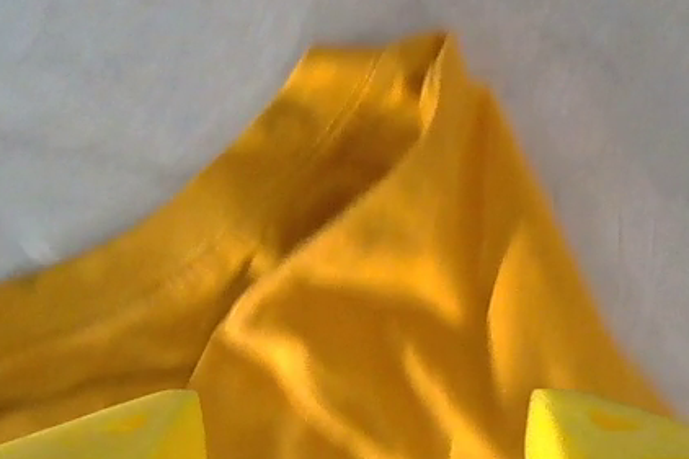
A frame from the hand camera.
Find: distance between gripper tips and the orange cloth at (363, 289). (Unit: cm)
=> 8.7 centimetres
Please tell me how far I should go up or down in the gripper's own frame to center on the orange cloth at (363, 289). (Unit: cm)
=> 3.4 centimetres down
